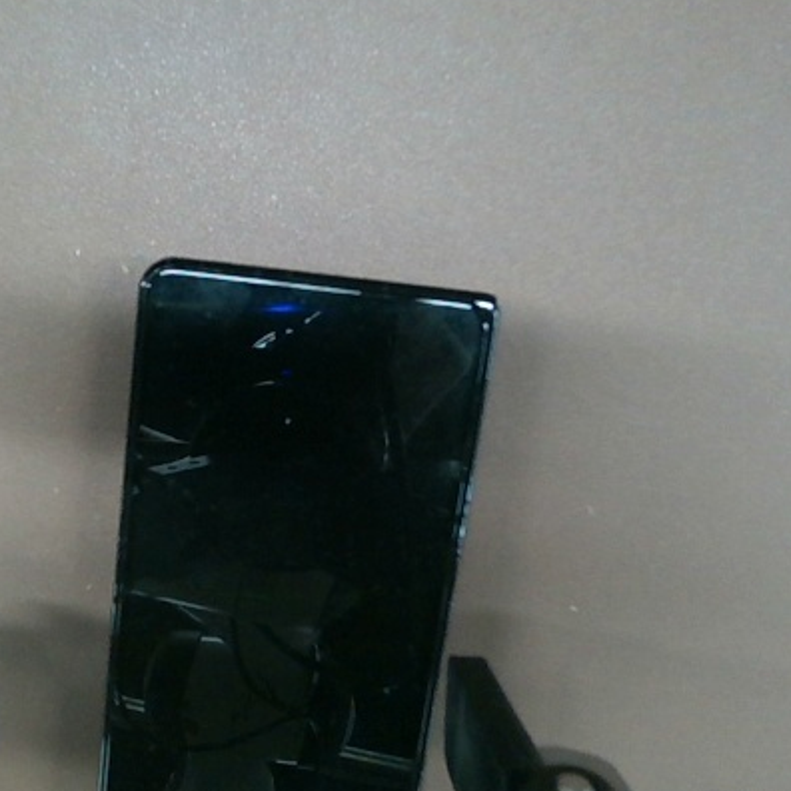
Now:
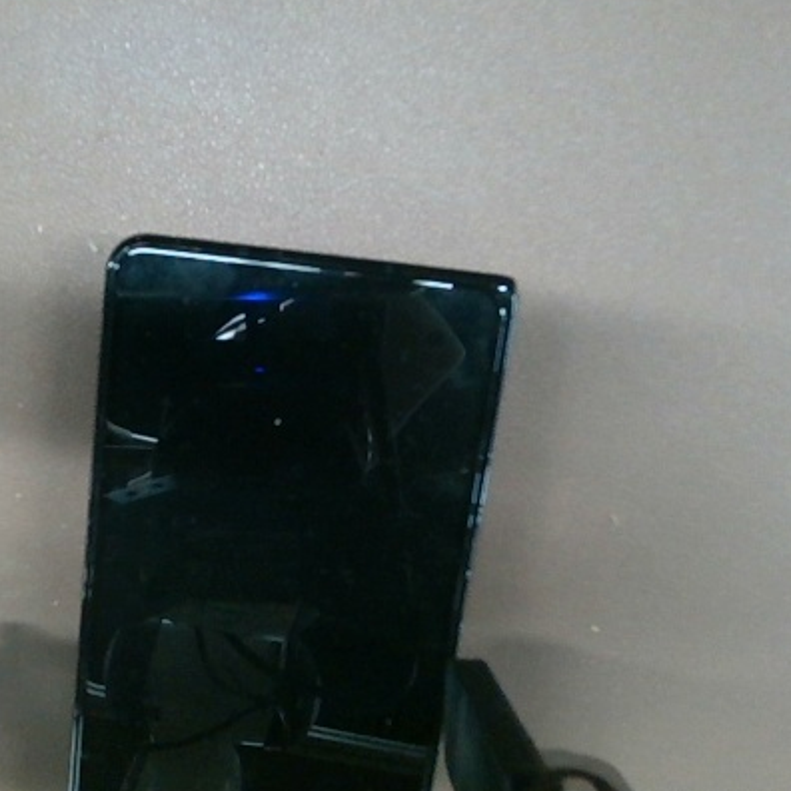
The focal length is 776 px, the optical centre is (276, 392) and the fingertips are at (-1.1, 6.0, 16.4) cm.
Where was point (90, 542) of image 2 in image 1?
[123, 530]
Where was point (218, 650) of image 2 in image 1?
[253, 647]
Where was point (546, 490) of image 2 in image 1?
[528, 483]
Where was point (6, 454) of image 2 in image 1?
[46, 452]
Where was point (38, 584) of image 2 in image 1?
[72, 569]
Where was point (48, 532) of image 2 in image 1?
[83, 522]
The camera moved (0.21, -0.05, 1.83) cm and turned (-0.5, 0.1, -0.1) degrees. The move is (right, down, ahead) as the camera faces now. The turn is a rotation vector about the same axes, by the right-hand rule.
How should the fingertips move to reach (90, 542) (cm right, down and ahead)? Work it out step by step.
Match in image 1: (123, 530)
Lens distortion: small
Corrected for the turn = (123, 530) rotated by (0.5, -0.1, 0.1) degrees = (122, 523)
Disparity in x = 122 − 90 = 32 px
Pixels from centre = 122 − 276 = -154 px
Depth = (focal length × move right − pixels from centre × move ahead) ÷ disparity = (776 × 0.21 − (-154) × 1.83) ÷ 32 = (162.96 − (-281.82)) ÷ 32 = 444.78 ÷ 32 = 13.9 cm
Right of the camera = (x − centre x) × depth ÷ focal length = (90 − 276) × 13.9 ÷ 776 = -3.3 cm
Down from the camera = (y − centre y) × depth ÷ focal length = (542 − 392) × 13.9 ÷ 776 = 2.7 cm
Offset = (right, down, depth) − fingertips = (-3.3, 2.7, 13.9) − (-1.1, 6.0, 16.4) = (-2.2, -3.3, -2.5) cm
Between the fingers? no
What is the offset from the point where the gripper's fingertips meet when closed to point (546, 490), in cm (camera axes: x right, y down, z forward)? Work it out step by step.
Match in image 1: (528, 483)
Lens distortion: small
Corrected for the turn = (528, 483) rotated by (0.5, -0.1, 0.1) degrees = (526, 477)
Disparity in x = 526 − 546 = -20 px
Pixels from centre = 526 − 276 = 250 px
Depth = (focal length × move right − pixels from centre × move ahead) ÷ disparity = (776 × 0.21 − 250 × 1.83) ÷ (-20) = (162.96 − 457.5) ÷ (-20) = -294.54 ÷ (-20) = 14.7 cm
Right of the camera = (x − centre x) × depth ÷ focal length = (546 − 276) × 14.7 ÷ 776 = 5.1 cm
Down from the camera = (y − centre y) × depth ÷ focal length = (490 − 392) × 14.7 ÷ 776 = 1.9 cm
Offset = (right, down, depth) − fingertips = (5.1, 1.9, 14.7) − (-1.1, 6.0, 16.4) = (6.2, -4.1, -1.7) cm
Between the fingers? no
